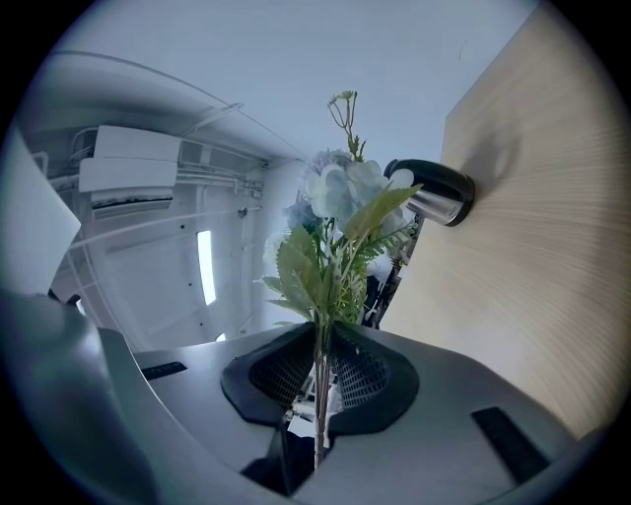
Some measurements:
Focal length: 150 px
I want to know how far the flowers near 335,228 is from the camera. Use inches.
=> 4.1 in.
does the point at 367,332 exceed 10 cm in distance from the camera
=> No.
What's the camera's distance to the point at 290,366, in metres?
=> 0.072 m.
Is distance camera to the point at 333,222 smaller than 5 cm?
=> No.
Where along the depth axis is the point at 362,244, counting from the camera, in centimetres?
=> 10.5 cm.
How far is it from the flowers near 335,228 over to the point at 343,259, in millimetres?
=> 23 mm.
